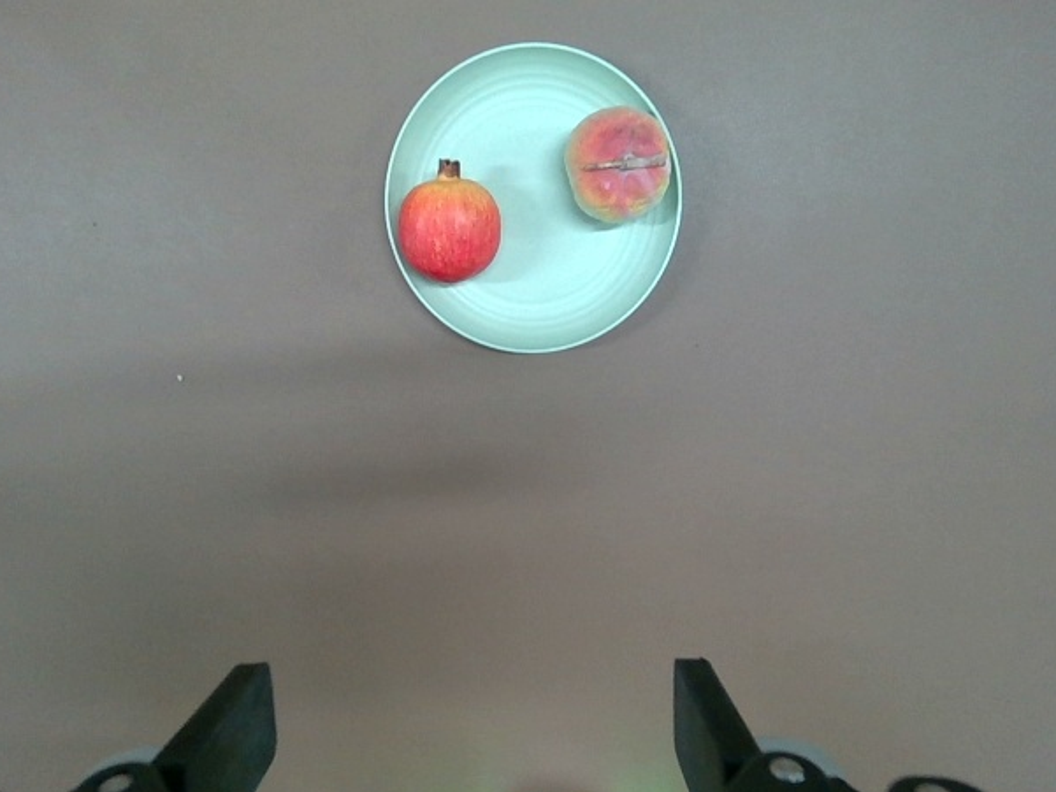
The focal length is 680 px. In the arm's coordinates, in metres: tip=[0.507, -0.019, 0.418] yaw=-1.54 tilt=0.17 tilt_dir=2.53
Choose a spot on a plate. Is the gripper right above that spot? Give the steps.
Plate: pixel (568, 276)
Spot straight below the gripper: (551, 370)
Error right in the picture ~ 0.013 m
Error up in the picture ~ 0.078 m
Picture right, in the arm's axes = (cos(yaw), sin(yaw)) = (cos(-1.54), sin(-1.54)) = (0.031, -1.000)
Picture up, in the arm's axes = (-sin(yaw), cos(yaw)) = (1.000, 0.031)
Move = error right * picture right + error up * picture up = 0.013 * (0.031, -1.000) + 0.078 * (1.000, 0.031) = (0.078, -0.011) m
New position = tip + move = (0.507, -0.019) + (0.078, -0.011) = (0.585, -0.030) m
Length of the move = sqrt(0.078**2 + (-0.011)**2) = 0.079 m
Lined up (within 0.02 m)? 0.079 >= 0.02, so no
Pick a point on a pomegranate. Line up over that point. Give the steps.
Pomegranate: pixel (450, 223)
Spot straight below the gripper: (551, 370)
Error right in the picture ~ -0.068 m
Error up in the picture ~ 0.117 m
Picture right, in the arm's axes = (cos(yaw), sin(yaw)) = (cos(-1.54), sin(-1.54)) = (0.031, -1.000)
Picture up, in the arm's axes = (-sin(yaw), cos(yaw)) = (1.000, 0.031)
Move = error right * picture right + error up * picture up = -0.068 * (0.031, -1.000) + 0.117 * (1.000, 0.031) = (0.115, 0.072) m
New position = tip + move = (0.507, -0.019) + (0.115, 0.072) = (0.622, 0.053) m
Length of the move = sqrt(0.115**2 + 0.072**2) = 0.136 m
Already lined up (within 0.02 m)? 0.136 >= 0.02, so no
